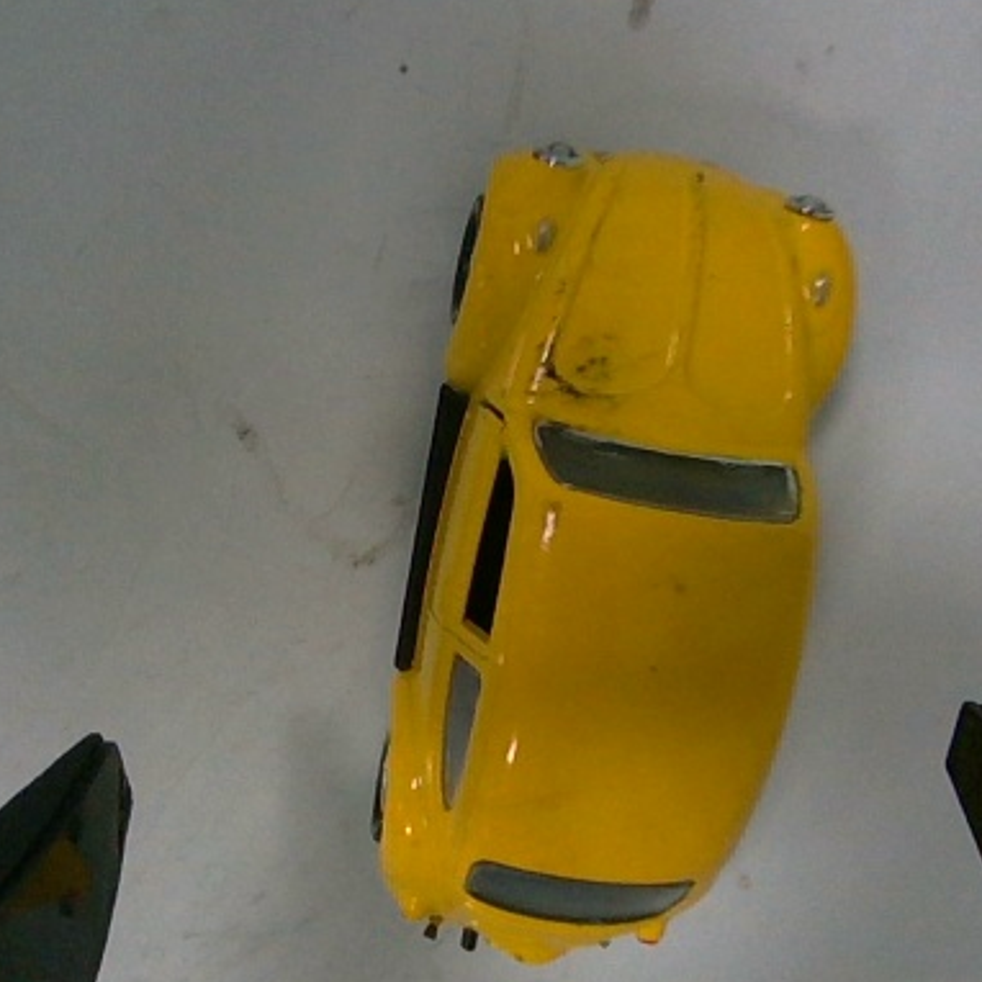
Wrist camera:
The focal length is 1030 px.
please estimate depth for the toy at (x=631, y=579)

I'd say 98 mm.

